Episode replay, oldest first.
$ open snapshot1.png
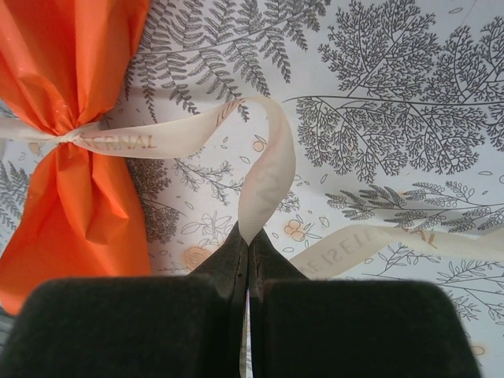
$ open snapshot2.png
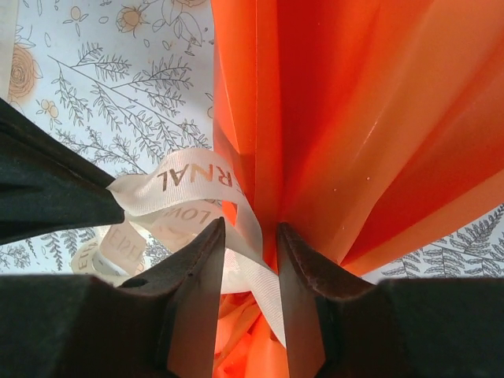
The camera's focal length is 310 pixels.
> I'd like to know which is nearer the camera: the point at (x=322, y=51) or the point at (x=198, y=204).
point at (x=322, y=51)
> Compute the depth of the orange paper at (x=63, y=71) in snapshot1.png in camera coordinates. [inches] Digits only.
7.0
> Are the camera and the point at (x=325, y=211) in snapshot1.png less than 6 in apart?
No
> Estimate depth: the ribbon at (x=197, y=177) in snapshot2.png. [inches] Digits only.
4.9
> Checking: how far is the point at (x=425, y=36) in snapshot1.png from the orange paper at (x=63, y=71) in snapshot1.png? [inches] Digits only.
8.0
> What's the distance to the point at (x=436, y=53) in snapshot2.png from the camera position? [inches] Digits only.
3.7
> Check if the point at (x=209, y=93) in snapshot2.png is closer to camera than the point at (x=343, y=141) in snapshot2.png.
No
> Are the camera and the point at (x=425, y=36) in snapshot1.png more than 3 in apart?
Yes
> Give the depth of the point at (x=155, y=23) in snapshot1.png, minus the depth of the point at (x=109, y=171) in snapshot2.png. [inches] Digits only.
-1.4
